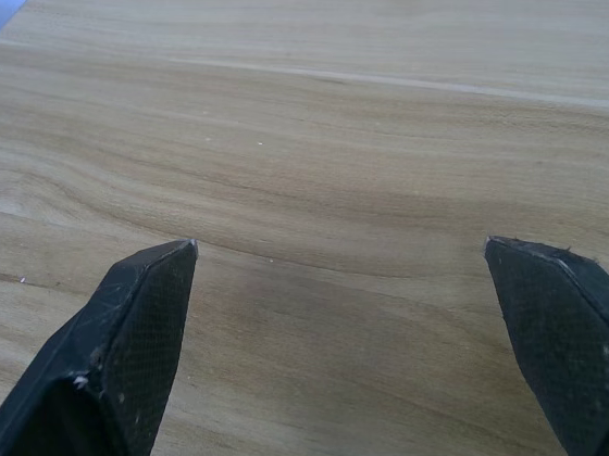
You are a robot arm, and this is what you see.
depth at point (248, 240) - 14.2 centimetres
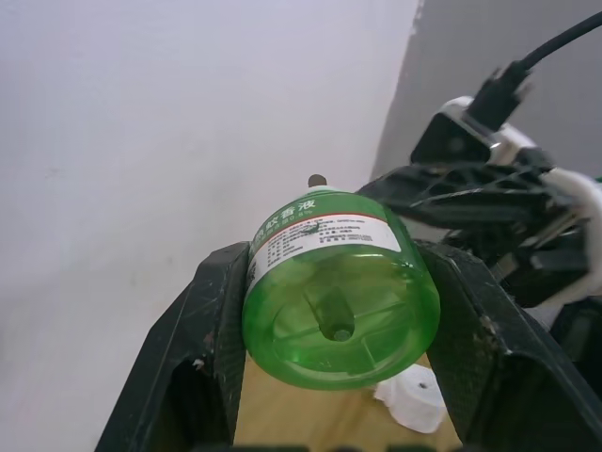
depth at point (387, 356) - 8.5 centimetres
